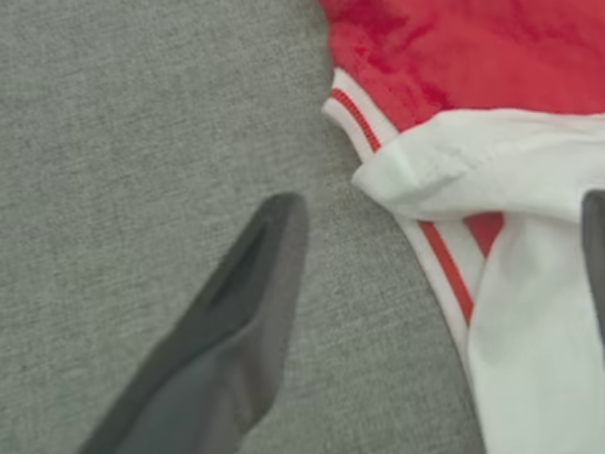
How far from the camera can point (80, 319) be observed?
0.184 meters

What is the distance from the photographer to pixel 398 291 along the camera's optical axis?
0.578ft

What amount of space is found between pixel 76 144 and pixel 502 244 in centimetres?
11.9

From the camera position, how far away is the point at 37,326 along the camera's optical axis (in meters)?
0.186

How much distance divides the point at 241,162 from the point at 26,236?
5.8 centimetres

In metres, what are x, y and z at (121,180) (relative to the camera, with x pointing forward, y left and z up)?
(0.196, 0.047, 0.013)

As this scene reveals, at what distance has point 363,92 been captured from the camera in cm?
18.9

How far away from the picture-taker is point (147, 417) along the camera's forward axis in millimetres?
75

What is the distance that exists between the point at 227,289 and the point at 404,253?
97 mm

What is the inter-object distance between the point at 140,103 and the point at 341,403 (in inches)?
3.97

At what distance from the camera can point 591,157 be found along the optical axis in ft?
0.524

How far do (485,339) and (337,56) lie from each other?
8.8cm

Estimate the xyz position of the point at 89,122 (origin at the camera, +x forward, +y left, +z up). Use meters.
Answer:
(0.204, 0.059, 0.030)

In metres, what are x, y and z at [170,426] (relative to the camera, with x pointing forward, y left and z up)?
(0.074, 0.013, -0.020)

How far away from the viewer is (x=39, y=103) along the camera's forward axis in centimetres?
20.9

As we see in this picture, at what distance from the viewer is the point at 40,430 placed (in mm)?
177

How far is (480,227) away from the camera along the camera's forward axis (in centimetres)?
17.6
